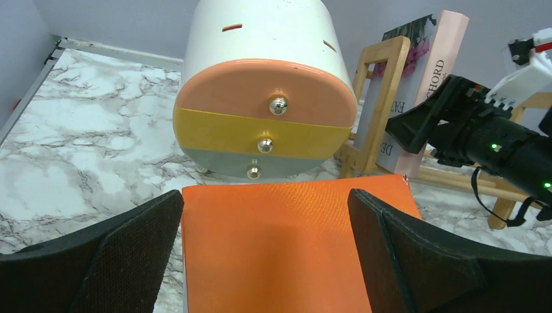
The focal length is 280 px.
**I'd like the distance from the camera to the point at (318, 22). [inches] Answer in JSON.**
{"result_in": 13.7}

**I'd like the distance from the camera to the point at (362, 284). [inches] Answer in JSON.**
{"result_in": 7.0}

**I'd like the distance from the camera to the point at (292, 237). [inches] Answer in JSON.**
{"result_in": 7.0}

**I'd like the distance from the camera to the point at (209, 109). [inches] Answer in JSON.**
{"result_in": 12.5}

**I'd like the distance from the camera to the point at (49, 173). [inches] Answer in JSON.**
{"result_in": 16.2}

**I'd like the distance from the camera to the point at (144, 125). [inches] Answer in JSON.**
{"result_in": 19.2}

